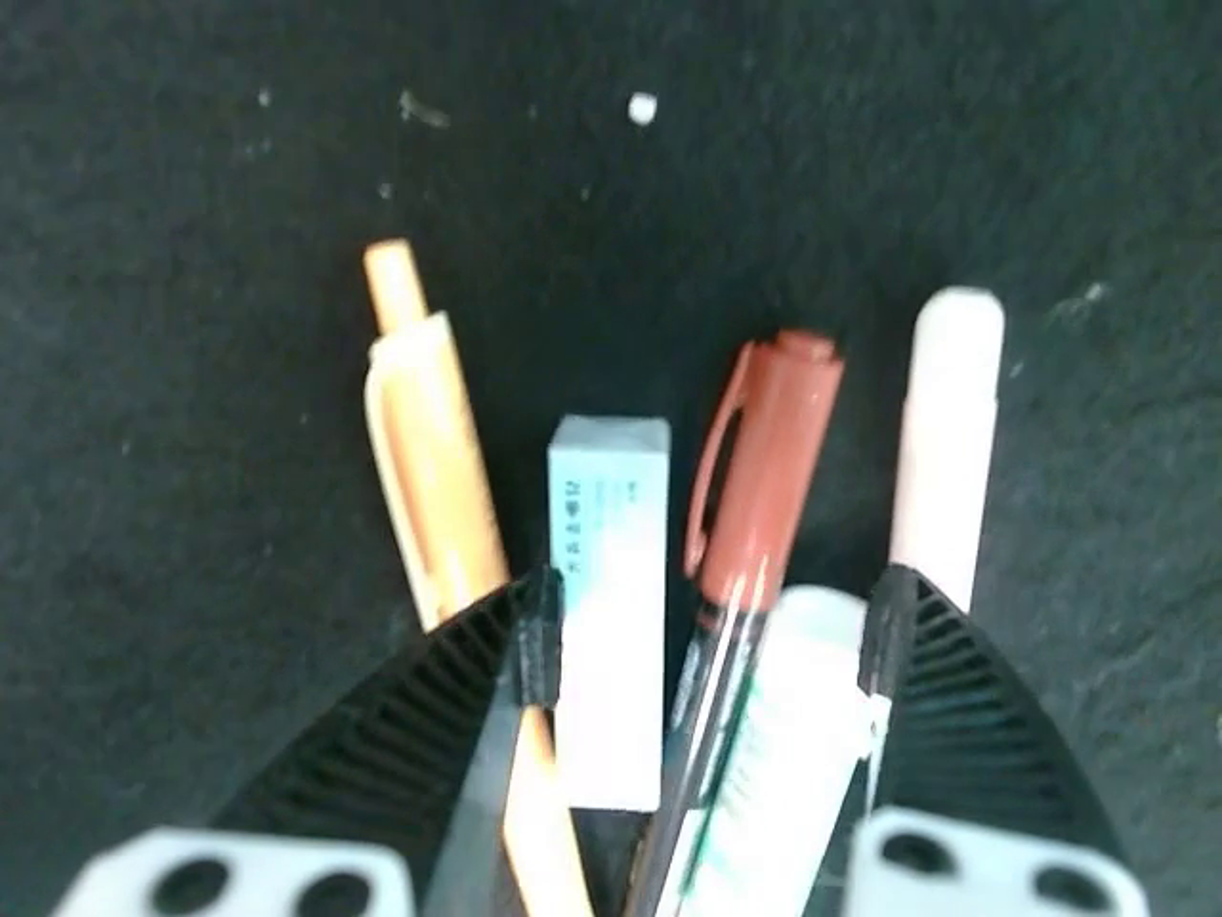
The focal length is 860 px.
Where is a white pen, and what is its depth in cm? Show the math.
Position in the image: (951, 442)
Endpoints: (900, 442), (991, 452)
Apparent size = √((991 − 900)² + (452 − 442)²) = 92 px
True size ≈ 1.4 cm
Distance = focal length × true size ÷ apparent size = 860 × 1.4 ÷ 92 = 13.1 cm
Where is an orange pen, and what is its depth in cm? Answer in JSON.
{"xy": [430, 459], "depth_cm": 12.8}
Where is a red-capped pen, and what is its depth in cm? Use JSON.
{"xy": [764, 459], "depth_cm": 13.0}
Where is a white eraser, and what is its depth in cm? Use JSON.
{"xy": [608, 572], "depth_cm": 13.3}
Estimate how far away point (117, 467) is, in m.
0.129
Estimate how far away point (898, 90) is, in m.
0.121
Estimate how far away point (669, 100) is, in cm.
11.8
